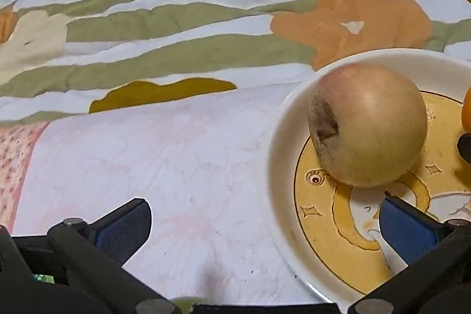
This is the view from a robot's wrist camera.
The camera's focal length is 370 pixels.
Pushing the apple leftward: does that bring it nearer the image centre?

yes

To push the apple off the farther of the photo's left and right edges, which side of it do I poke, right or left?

right

